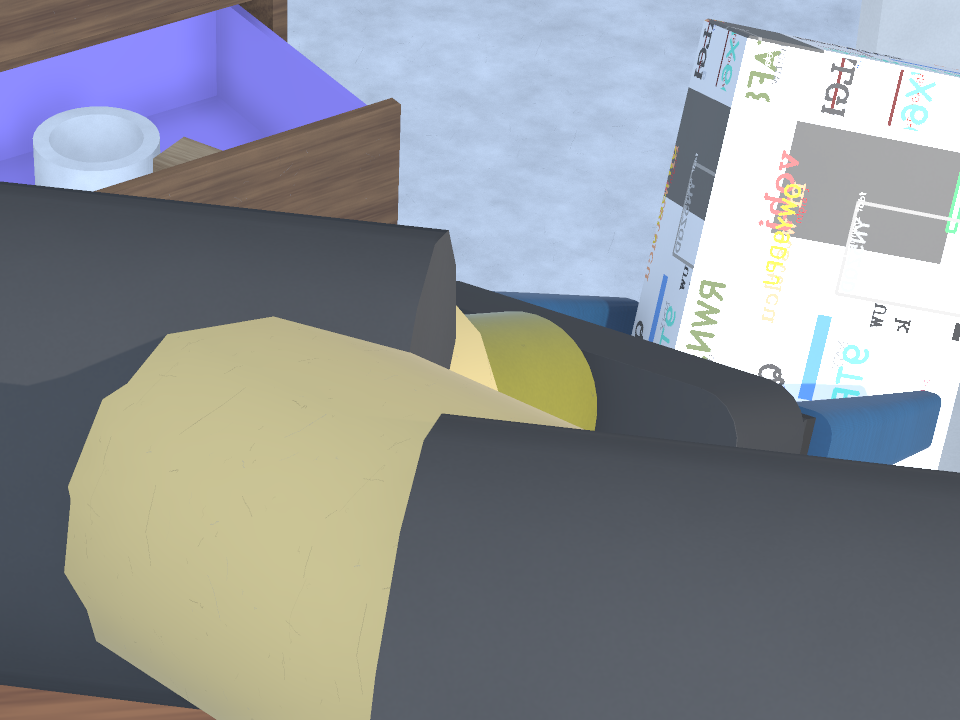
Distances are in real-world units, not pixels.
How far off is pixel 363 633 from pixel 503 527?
0.170 ft

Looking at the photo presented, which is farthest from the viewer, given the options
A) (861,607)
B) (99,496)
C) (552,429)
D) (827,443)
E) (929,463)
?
(929,463)

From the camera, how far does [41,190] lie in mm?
559

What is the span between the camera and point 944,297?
31.23 inches

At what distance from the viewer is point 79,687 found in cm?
55.0

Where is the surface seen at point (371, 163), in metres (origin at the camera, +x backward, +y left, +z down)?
(-2.321, 0.085, -0.154)

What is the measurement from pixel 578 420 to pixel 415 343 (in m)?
0.14

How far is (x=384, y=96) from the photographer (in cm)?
286.6

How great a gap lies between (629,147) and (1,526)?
2.31 m

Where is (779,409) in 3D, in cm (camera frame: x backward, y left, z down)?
(-67.6, -6.8, 1.1)

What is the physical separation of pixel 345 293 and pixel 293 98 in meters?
1.92

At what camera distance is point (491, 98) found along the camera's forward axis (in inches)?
113.05

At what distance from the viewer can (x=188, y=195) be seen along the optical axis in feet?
7.30

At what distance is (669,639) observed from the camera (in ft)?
1.30

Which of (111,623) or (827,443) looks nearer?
(111,623)

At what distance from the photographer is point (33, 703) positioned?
117.2 cm

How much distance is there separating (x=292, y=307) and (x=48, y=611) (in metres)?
0.07

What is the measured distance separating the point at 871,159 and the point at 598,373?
0.14 m

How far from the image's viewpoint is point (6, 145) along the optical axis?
243.8cm

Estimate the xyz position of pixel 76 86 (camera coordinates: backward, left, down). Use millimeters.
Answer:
(-2450, 335, -227)

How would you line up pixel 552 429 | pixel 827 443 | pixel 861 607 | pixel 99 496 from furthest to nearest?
pixel 827 443 → pixel 99 496 → pixel 552 429 → pixel 861 607

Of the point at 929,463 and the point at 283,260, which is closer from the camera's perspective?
the point at 283,260
